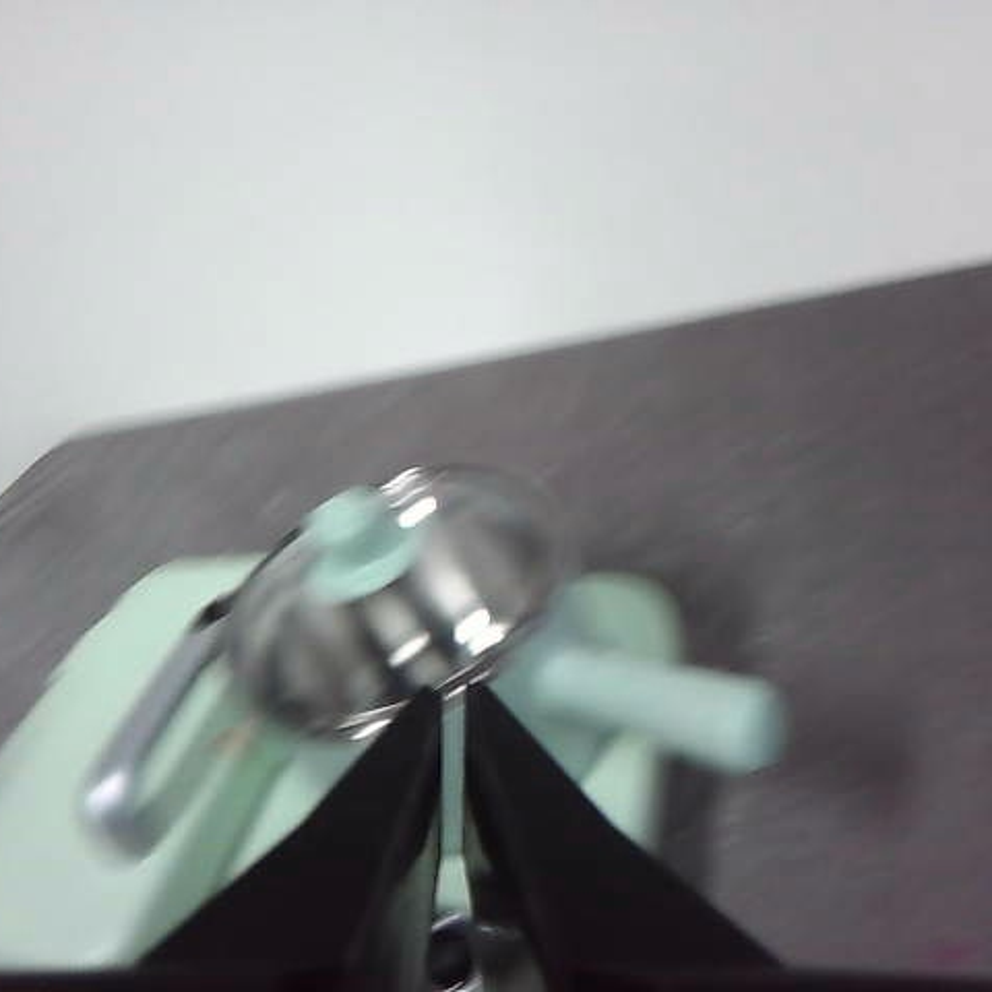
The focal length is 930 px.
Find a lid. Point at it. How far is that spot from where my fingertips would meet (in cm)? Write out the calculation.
Where the fingertips would meet: pixel (456, 716), depth: about 12.3 cm
Lid: pixel (406, 583), depth: about 37.7 cm
Ahead = object depth - fingertip depth = 37.7 - 12.3 = 25.4 cm
Right of the fingertips: about -1.8 cm
Down from the fingertips: about 0.7 cm
Distance = sqrt(ahead^2 + right^2 + down^2) = sqrt(25.4^2 + (-1.8)^2 + 0.7^2) = 25.5 cm
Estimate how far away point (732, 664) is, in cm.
48.0
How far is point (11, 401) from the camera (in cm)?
113.0
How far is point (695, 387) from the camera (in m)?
0.695
